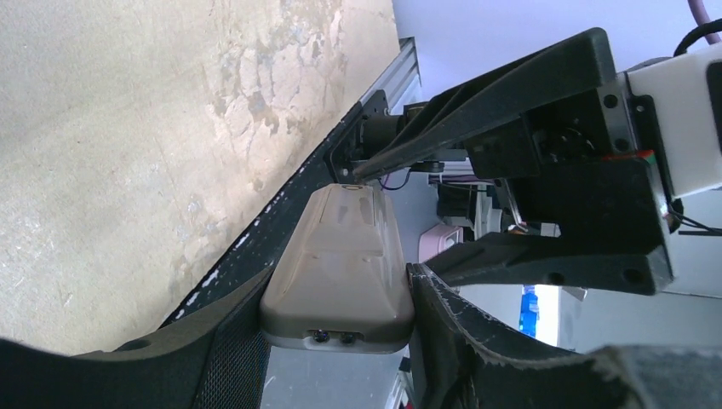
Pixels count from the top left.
(1) I want the one farther from the camera, pixel (376, 331) or pixel (701, 83). Reply in plain English.
Solution: Farther: pixel (701, 83)
(2) I want the one farther from the camera, pixel (594, 226) or pixel (323, 184). Reply in plain English.
Solution: Farther: pixel (323, 184)
(3) I want the one farther from the camera, pixel (407, 294) or pixel (100, 90). Reply in plain English.
Solution: Farther: pixel (100, 90)
(4) How far off is pixel (588, 308) from whoever took this picture? Reply in plain English.
Solution: About 118.5in from the camera.
(5) how far is it pixel (594, 226) to pixel (588, 308)
Reply in plain English.
Solution: The distance is about 134.9in.
